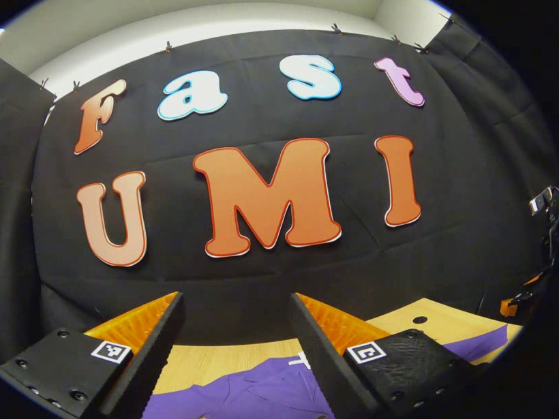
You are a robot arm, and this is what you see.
Prompt: Measure how much further back point x=374, y=305 is relative to point x=129, y=331. In inches, please.
Response: 22.9

Prompt: What's the camera depth reading for point x=291, y=103? In inches, please.
Response: 22.6

Prompt: So which is further, point x=390, y=231 or point x=156, y=334?
Response: point x=390, y=231

Prompt: Please report the distance between the lens and point x=117, y=207. In inches, please.
Response: 20.9

